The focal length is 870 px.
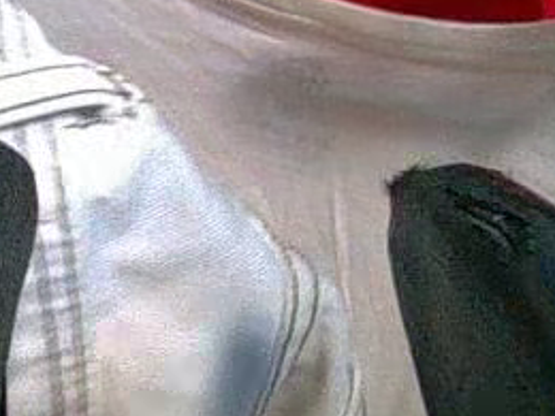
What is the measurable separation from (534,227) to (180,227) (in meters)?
0.09

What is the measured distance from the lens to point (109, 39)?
27.8 centimetres

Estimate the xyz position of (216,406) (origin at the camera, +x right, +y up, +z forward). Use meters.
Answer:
(-0.012, -0.037, 0.166)

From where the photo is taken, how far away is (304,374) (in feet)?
0.62

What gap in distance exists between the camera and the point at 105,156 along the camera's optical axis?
15.1cm

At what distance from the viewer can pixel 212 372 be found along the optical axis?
0.16 meters

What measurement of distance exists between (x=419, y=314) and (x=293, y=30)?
17.9 cm

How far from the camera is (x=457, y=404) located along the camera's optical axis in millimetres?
89

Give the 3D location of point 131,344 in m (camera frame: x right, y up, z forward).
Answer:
(-0.026, -0.024, 0.153)

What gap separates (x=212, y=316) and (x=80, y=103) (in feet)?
0.15

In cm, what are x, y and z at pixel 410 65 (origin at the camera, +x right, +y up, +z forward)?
(3.9, 4.2, 26.2)

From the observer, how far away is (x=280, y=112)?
0.911 feet

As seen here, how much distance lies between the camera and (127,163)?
153 mm

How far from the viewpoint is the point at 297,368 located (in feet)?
0.61

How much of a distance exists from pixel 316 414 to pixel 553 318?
13.0 cm

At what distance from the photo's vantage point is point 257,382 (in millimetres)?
174
